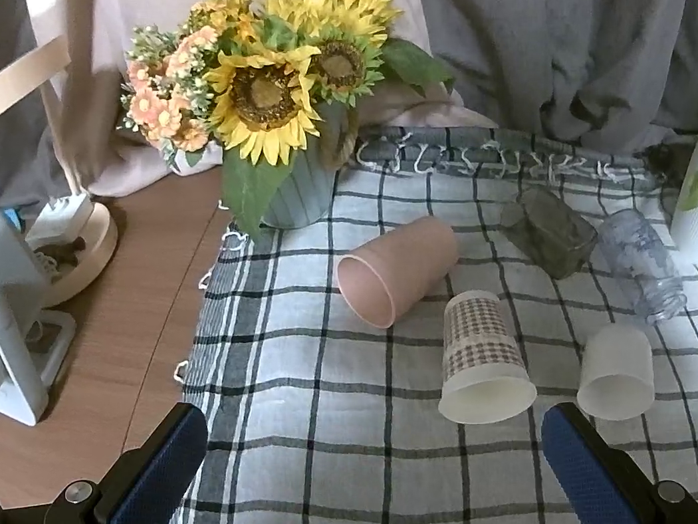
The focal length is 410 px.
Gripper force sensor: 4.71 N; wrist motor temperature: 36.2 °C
Guess the length of the patterned paper cup located at [483, 358]. [cm] Leave out the unit.
10.8

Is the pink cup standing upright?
No, the pink cup is lying on its side.

Quick check: the patterned paper cup located at [483, 358] wider than 13 cm?
No

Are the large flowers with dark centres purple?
No, they are yellow.

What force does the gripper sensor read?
4.71 N

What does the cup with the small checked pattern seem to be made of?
Paper

